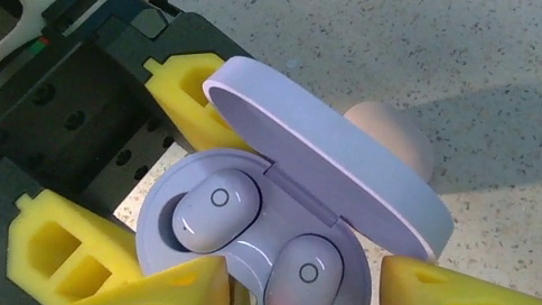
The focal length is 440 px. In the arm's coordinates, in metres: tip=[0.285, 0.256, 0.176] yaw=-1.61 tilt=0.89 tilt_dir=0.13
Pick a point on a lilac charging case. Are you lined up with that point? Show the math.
Lilac charging case: pixel (329, 181)
Spot straight below the gripper: (305, 279)
Offset right in the picture ≈ 0.006 m
Offset up in the picture ≈ 0.020 m
Picture right, in the arm's axes = (cos(yaw), sin(yaw)) = (cos(-1.61), sin(-1.61)) = (-0.039, -0.999)
Picture up, in the arm's axes = (-sin(yaw), cos(yaw)) = (0.999, -0.039)
Move = offset right · picture right + offset up · picture up = 0.006 · (-0.039, -0.999) + 0.020 · (0.999, -0.039) = (0.020, -0.007) m
Goal = tip + move = (0.285, 0.256) + (0.020, -0.007) = (0.305, 0.249) m
Length of the move = √(0.020² + (-0.007)²) = 0.021 m
Lined up (within 0.02 m)? 0.021 ≥ 0.02, so no
